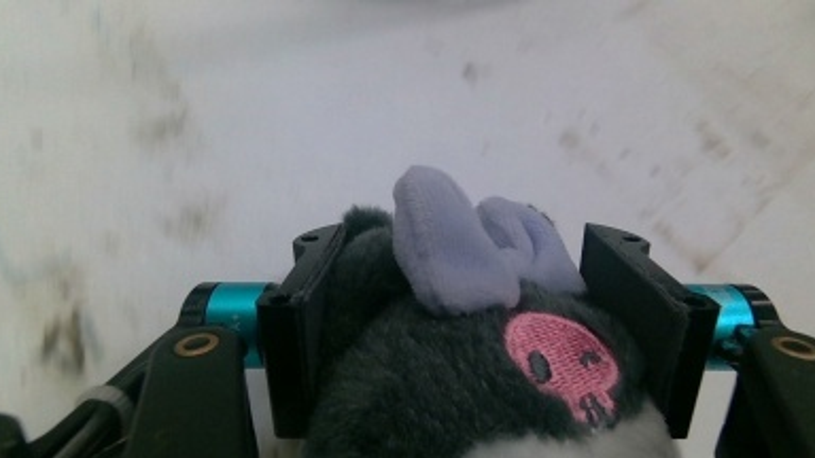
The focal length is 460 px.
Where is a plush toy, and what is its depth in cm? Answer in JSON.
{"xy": [484, 410], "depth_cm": 6.6}
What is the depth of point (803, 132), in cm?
23.3
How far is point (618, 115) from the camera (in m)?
0.205
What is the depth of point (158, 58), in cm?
16.3
